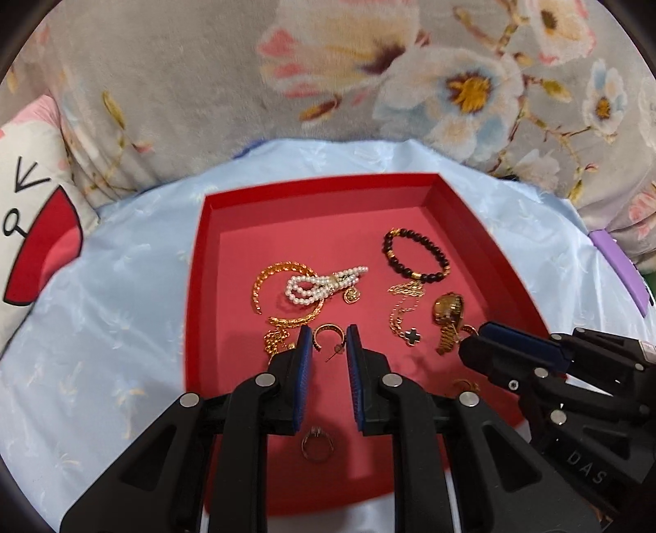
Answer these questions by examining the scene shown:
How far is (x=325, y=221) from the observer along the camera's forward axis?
0.253m

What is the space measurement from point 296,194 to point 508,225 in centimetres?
26.1

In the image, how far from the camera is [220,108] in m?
0.250

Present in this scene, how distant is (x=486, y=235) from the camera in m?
0.193

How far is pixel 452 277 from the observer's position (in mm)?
218

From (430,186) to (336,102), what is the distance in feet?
0.496

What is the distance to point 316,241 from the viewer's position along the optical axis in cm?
23.7

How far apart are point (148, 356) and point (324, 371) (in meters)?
0.147

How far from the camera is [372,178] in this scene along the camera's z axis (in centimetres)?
23.5

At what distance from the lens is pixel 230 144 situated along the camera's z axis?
29.9cm

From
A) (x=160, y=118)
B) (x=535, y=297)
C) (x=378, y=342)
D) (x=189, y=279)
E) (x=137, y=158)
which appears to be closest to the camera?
(x=189, y=279)

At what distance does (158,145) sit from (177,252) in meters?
0.178

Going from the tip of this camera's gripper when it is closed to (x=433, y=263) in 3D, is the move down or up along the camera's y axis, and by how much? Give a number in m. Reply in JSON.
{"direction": "up", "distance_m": 0.037}

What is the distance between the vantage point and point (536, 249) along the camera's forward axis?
9.53 inches

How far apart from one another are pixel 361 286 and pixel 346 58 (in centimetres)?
24.8

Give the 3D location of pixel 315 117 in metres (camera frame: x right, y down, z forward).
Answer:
(-0.017, -0.187, 0.278)

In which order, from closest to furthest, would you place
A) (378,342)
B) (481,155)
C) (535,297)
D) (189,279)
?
(189,279), (378,342), (535,297), (481,155)

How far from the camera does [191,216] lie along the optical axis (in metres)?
0.267

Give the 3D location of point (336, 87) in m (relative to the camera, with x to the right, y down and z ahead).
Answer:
(0.010, -0.209, 0.243)

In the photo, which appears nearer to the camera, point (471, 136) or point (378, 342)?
point (378, 342)

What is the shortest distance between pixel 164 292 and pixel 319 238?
0.159 m

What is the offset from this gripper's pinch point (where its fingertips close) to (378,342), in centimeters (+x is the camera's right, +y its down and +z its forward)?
(3.8, 2.2, 4.9)

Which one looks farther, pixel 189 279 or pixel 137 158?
pixel 137 158

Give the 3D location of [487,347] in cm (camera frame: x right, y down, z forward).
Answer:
(7.8, 4.0, 10.1)

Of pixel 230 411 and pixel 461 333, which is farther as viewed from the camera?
pixel 461 333

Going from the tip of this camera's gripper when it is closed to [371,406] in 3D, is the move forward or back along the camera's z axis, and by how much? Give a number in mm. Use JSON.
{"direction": "back", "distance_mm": 62}

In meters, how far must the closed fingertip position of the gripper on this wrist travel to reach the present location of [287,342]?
0.058
